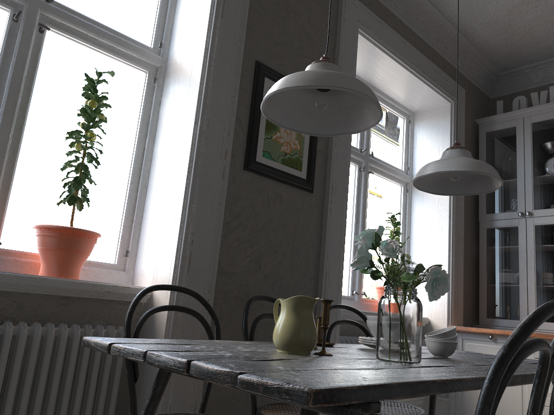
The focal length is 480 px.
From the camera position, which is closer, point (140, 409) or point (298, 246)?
point (140, 409)

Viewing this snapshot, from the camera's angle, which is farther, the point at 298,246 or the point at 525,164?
the point at 525,164

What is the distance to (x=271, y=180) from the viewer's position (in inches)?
102

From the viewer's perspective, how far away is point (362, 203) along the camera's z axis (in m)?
3.78

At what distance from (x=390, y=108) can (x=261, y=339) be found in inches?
102

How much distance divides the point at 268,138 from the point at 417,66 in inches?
70.9

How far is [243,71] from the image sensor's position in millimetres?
2522

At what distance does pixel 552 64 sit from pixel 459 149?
3.06 m

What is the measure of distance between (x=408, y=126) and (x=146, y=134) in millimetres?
2675

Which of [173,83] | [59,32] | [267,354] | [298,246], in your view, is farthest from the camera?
[298,246]

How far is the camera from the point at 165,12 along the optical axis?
267 centimetres

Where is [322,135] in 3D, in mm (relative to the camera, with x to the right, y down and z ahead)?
(85, -249, 1667)

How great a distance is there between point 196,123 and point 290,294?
104 centimetres

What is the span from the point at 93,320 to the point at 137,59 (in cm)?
135

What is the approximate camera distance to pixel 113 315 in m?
2.12

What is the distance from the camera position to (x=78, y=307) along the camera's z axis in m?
2.02

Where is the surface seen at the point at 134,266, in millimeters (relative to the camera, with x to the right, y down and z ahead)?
(-809, 291, 2374)

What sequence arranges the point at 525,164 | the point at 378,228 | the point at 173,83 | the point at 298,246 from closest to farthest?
the point at 378,228
the point at 173,83
the point at 298,246
the point at 525,164

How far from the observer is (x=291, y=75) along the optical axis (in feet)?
4.52

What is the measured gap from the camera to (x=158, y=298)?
7.06 feet

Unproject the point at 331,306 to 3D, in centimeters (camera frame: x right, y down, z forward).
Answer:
(18, 54, 259)

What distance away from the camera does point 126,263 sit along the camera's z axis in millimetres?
2369

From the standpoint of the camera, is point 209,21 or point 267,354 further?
point 209,21
